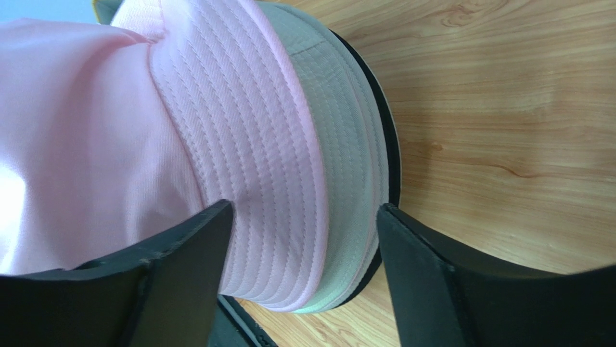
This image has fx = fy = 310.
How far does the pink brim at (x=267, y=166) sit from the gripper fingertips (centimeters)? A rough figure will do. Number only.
3
